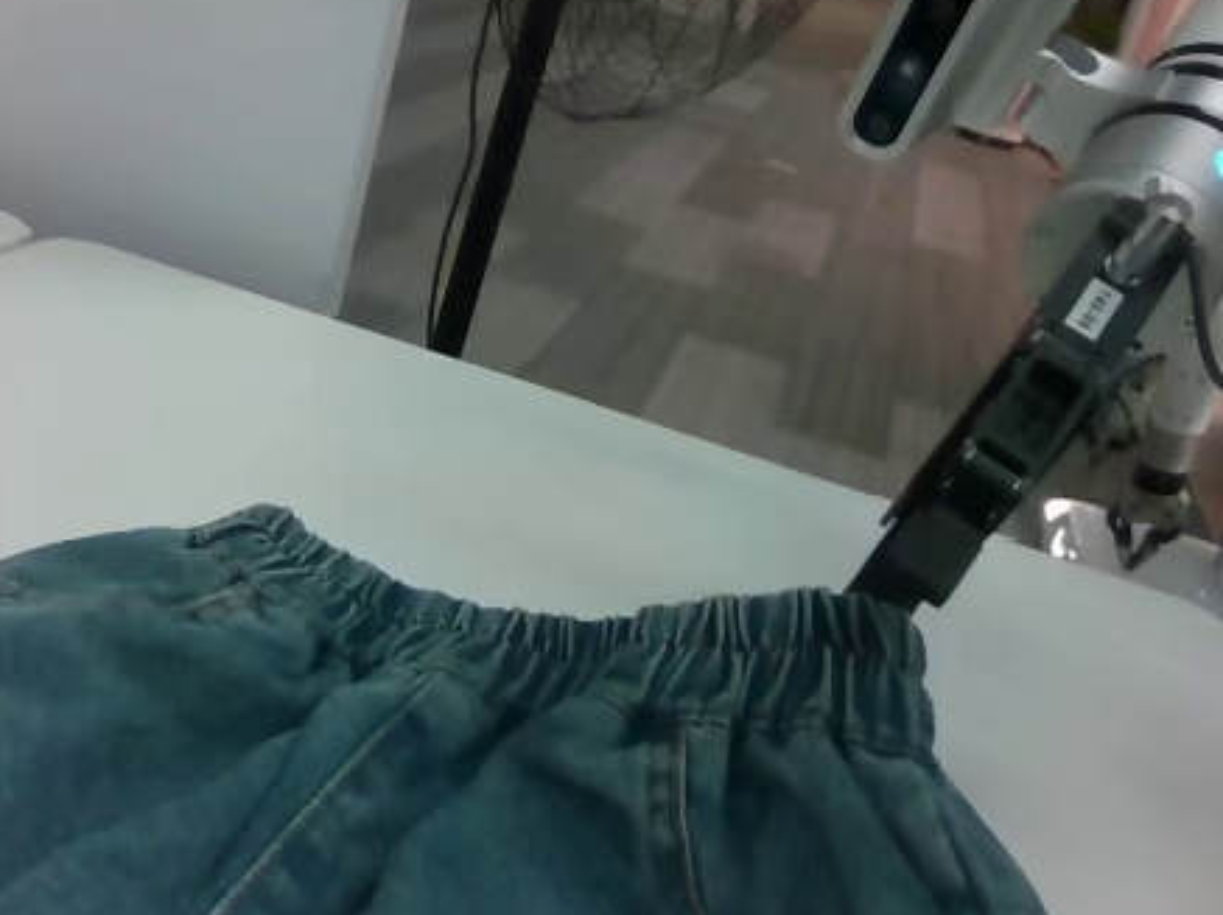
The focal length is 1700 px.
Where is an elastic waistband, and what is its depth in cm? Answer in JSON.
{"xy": [813, 656], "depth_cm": 47.8}
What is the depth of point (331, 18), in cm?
83.6
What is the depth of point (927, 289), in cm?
373.9
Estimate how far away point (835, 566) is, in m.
0.688
